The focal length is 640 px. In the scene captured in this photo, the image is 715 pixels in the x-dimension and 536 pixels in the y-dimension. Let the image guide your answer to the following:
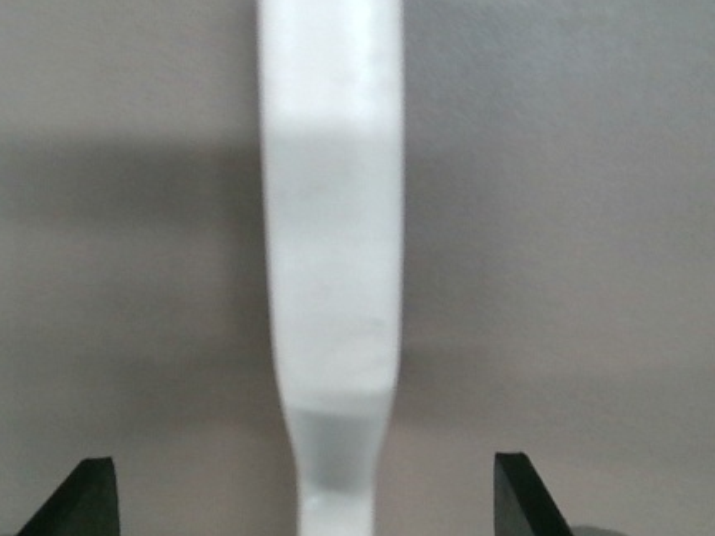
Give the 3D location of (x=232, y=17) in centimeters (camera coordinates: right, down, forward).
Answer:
(-4.1, -8.1, 20.3)

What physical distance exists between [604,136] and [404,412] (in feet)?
0.397

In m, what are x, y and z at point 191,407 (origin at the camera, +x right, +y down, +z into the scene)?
(-0.063, 0.052, 0.243)

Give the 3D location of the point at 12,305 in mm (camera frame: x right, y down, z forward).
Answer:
(-126, 14, 232)

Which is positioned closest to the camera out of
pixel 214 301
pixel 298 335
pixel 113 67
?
pixel 298 335

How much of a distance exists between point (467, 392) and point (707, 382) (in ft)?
0.288

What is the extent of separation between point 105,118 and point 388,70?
0.103 meters

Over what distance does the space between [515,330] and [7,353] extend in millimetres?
188

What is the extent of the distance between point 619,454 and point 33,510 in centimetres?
23.0

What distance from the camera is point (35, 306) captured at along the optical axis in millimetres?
232

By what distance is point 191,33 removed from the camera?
0.671 ft

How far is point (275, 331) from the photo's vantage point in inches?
7.49

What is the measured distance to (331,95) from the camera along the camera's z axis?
16.4 cm

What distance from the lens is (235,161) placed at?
216mm

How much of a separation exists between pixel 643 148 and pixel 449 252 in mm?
73

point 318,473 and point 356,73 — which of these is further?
point 318,473

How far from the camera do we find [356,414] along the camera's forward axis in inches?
7.75

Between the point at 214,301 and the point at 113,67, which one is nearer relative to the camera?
the point at 113,67

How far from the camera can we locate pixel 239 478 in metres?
0.251

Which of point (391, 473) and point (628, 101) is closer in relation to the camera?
point (628, 101)

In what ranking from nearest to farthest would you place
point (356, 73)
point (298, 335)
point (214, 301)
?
1. point (356, 73)
2. point (298, 335)
3. point (214, 301)

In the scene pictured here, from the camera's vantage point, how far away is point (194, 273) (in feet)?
0.748

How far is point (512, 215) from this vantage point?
0.221 metres
